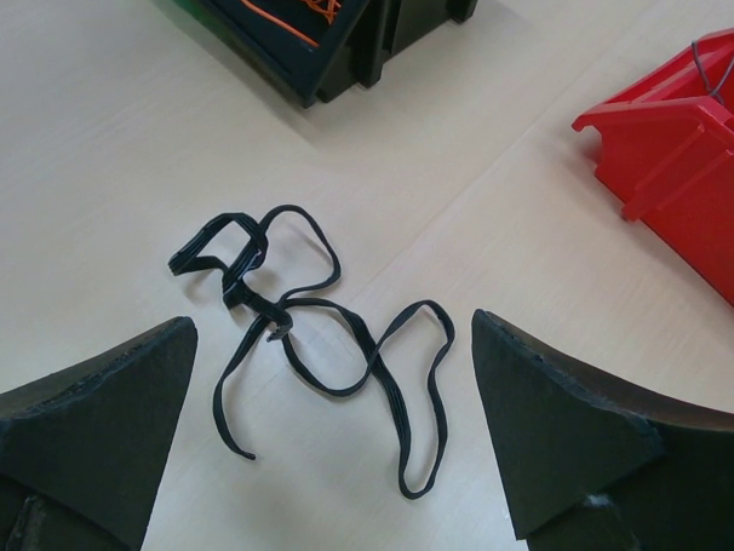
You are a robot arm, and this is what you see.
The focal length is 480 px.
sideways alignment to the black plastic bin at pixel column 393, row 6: 3.0 centimeters right.
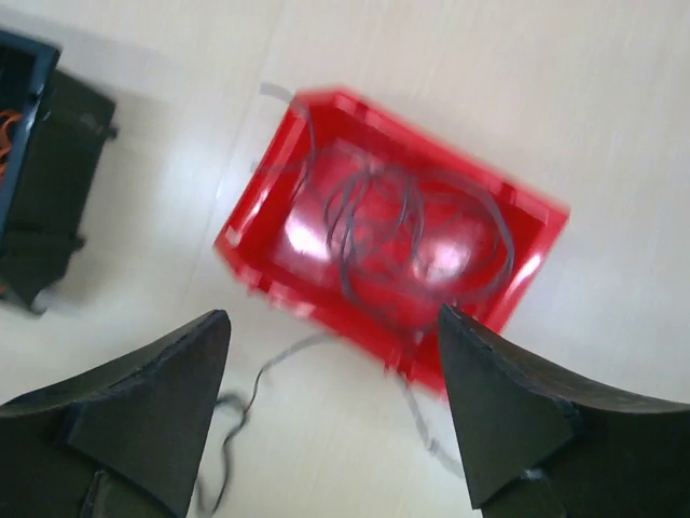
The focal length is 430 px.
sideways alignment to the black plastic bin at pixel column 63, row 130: 17.6 centimeters left.
